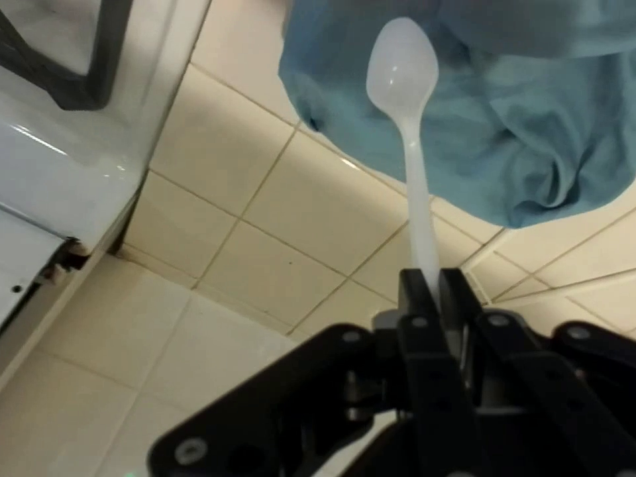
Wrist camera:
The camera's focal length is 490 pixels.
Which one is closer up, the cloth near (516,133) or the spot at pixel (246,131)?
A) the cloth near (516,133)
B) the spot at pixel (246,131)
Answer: A
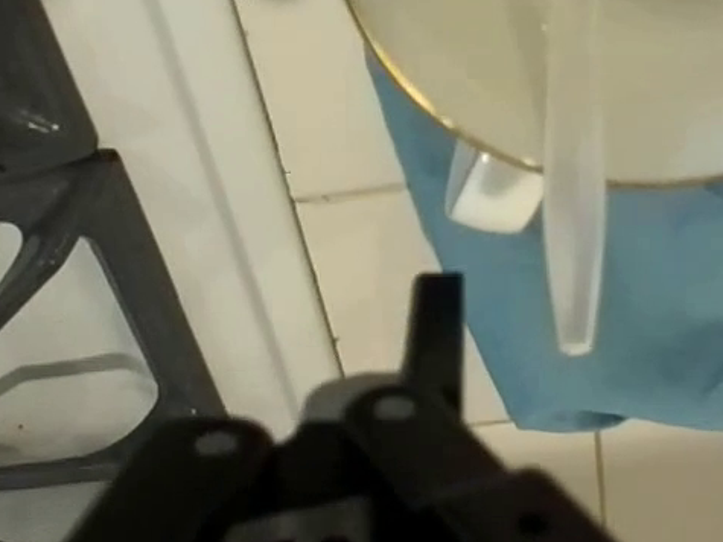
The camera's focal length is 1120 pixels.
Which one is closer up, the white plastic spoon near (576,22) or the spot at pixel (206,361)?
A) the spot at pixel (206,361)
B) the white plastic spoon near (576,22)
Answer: B
